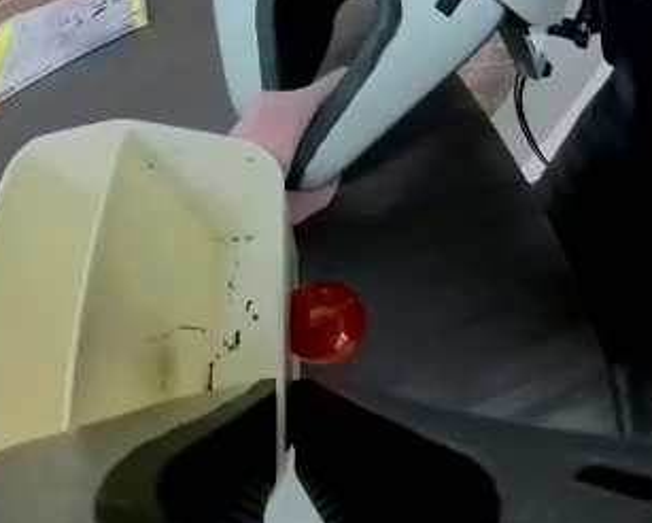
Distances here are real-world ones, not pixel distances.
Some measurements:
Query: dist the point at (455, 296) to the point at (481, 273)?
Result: 0.9 in
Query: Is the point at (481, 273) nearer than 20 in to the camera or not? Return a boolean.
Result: True
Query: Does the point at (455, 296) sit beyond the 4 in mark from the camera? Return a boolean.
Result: True
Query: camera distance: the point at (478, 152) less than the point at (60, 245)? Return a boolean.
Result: False
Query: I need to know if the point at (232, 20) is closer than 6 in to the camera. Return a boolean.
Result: True
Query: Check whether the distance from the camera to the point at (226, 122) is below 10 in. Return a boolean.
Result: True
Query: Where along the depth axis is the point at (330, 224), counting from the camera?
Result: 7.5 in
